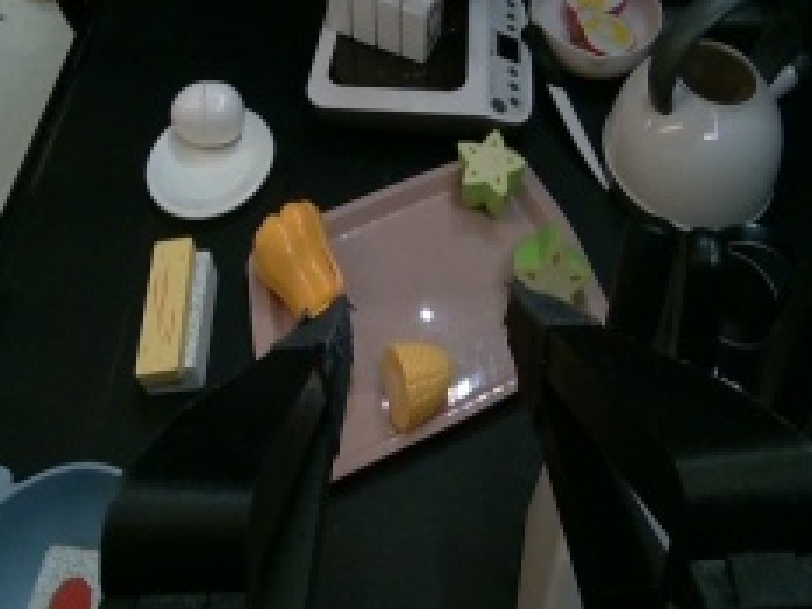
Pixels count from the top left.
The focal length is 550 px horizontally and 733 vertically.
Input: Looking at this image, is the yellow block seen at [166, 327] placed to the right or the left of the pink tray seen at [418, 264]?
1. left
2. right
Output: 1
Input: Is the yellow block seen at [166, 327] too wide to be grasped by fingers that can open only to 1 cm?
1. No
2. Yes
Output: 2
